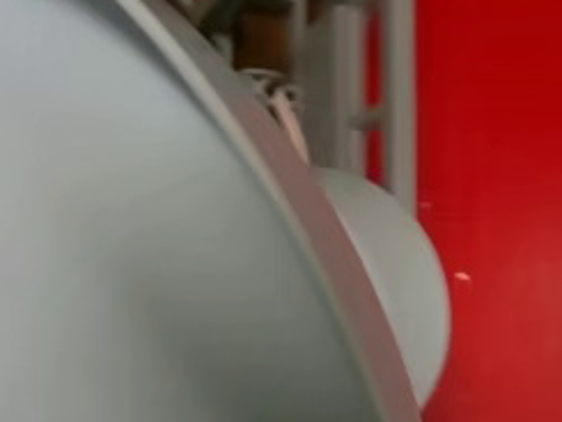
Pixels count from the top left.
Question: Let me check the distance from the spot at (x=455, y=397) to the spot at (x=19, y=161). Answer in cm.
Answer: Around 31.3 cm.

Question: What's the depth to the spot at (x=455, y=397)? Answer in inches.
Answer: Around 15.5 in.

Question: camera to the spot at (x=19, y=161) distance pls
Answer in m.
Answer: Around 0.134 m.

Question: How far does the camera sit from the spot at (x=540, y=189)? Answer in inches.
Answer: Around 17.0 in.

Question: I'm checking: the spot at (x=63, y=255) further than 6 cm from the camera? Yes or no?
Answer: Yes.

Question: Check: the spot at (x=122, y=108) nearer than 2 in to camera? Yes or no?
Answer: No.

